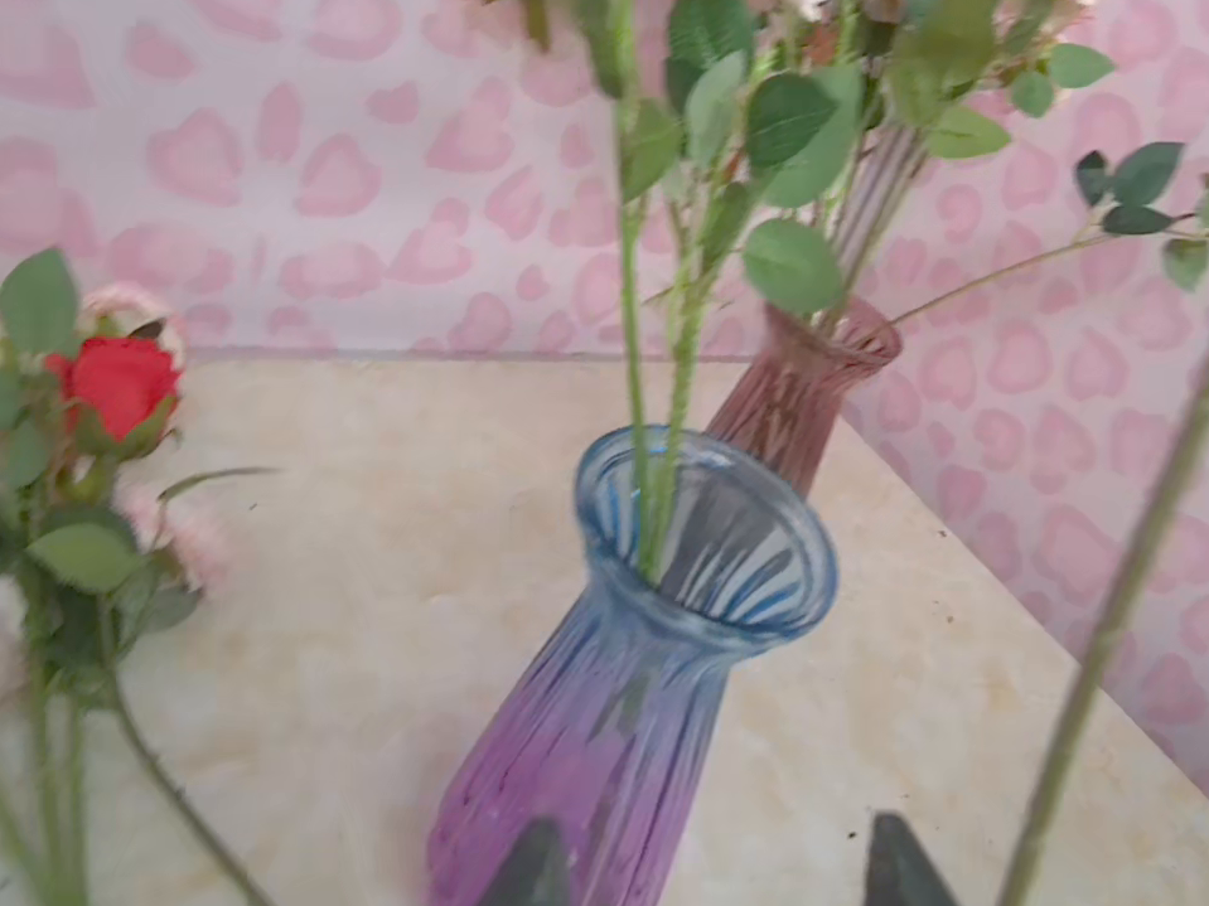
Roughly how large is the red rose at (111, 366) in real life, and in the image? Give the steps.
Physical span ≈ 4.6 cm
Endpoints: (90, 339), (149, 417)
Span in pixels = sqrt((149 - 90)^2 + (417 - 339)^2) = 98 px
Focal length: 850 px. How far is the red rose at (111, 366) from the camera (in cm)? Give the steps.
Depth = focal length * physical span / span in pixels = 850 * 4.6 / 98 = 39.9 cm
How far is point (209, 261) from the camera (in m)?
0.60
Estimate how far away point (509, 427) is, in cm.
67.7
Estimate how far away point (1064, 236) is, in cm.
81.3
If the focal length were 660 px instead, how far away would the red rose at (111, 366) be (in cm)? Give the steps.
Depth = focal length * physical span / span in pixels = 660 * 4.6 / 98 = 31.0 cm
